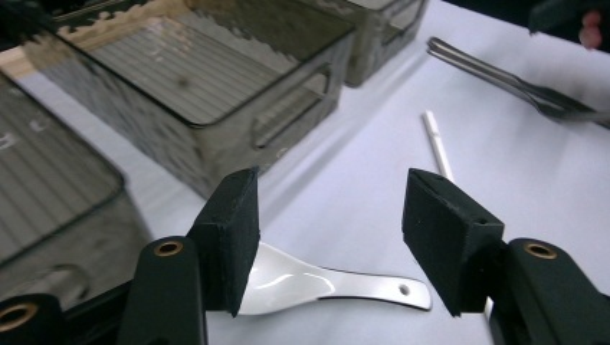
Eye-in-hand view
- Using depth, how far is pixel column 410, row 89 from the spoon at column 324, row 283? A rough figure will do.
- 221 millimeters
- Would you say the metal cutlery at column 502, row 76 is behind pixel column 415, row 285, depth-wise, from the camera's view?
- yes
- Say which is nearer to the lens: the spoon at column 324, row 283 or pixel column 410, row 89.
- the spoon at column 324, row 283
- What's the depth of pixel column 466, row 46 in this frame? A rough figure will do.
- 378 millimeters
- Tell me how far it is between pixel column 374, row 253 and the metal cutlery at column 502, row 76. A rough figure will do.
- 264 millimeters
